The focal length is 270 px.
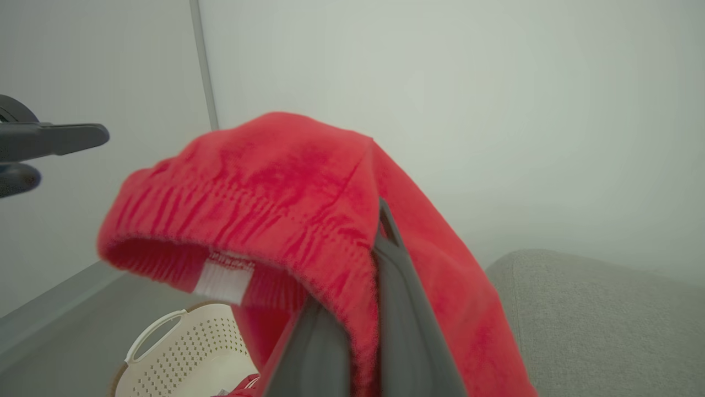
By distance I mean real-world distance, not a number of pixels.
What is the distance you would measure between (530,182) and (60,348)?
1.183m

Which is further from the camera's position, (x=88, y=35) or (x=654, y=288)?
(x=88, y=35)

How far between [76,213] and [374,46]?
33.37 inches

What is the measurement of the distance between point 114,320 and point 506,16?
3.770ft

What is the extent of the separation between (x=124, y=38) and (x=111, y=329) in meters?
0.730

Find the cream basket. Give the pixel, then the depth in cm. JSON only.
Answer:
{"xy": [182, 344], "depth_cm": 54.5}

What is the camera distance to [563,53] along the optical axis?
0.523m

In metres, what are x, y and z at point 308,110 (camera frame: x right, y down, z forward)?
(-0.128, -0.259, 0.818)

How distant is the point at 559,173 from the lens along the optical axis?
622 mm

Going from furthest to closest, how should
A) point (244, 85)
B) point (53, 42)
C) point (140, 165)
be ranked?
1. point (244, 85)
2. point (140, 165)
3. point (53, 42)

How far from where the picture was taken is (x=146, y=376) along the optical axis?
18.87 inches

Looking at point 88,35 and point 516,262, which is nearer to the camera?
point 516,262

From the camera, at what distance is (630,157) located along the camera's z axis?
55.0 centimetres

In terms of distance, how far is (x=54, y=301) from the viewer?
65.7cm

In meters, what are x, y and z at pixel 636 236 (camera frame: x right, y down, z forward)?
(0.666, 0.091, 0.609)

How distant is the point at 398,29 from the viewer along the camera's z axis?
0.629 m

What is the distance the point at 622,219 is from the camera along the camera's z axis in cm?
60.6

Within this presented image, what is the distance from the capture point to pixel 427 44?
61.8 centimetres
